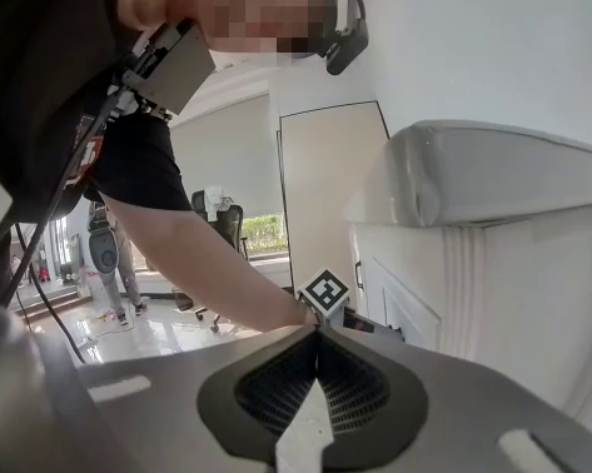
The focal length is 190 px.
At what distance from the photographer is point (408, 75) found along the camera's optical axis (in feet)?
2.49

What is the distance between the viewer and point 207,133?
8.011ft

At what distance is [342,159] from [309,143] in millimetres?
324

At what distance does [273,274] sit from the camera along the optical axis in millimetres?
2182

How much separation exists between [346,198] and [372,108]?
905mm

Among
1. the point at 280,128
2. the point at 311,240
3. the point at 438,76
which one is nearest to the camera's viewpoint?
the point at 438,76

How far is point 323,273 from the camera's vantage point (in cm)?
28.6

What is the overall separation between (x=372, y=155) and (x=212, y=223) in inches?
54.56

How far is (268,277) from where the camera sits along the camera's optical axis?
219.5 centimetres

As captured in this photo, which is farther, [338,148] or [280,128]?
[280,128]

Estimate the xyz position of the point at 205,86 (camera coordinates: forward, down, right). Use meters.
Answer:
(2.084, -2.002, -1.288)

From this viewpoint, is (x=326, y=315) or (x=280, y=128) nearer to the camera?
(x=326, y=315)

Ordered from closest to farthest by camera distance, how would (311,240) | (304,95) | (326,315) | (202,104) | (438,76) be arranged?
(326,315)
(438,76)
(311,240)
(304,95)
(202,104)

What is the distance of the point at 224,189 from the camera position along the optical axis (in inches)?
96.17

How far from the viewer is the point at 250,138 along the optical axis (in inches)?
91.23

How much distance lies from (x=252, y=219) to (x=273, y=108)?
4.634 feet

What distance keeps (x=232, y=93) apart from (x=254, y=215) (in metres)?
1.70

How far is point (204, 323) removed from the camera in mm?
1849

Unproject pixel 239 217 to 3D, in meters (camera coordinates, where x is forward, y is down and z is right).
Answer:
(1.674, -0.171, -0.503)

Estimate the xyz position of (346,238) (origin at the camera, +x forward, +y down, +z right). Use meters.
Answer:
(1.339, 0.014, 0.362)

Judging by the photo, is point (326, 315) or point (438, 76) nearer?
point (326, 315)

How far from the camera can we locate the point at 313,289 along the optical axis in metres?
0.27

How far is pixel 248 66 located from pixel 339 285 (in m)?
2.88
